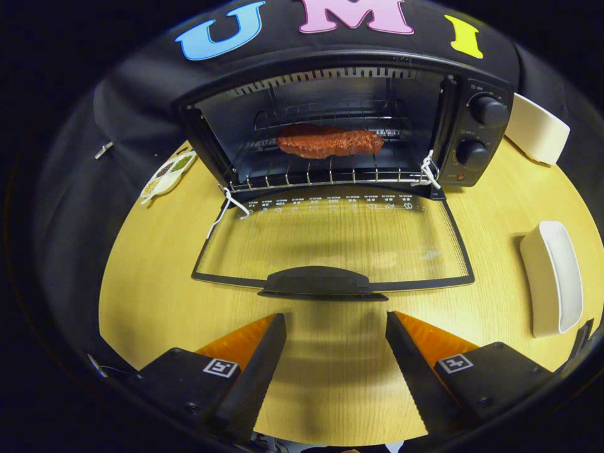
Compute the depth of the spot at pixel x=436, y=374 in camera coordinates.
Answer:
Approximately 2.0 inches.
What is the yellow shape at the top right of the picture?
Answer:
It is a yellow cut-out letter I.
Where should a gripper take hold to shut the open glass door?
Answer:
By its black handle
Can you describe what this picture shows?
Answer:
A two-fingered gripper faces an open black toaster oven with a reddish-brown food item on its rack, set on a light wooden table with white containers to the right and colourful letters above.
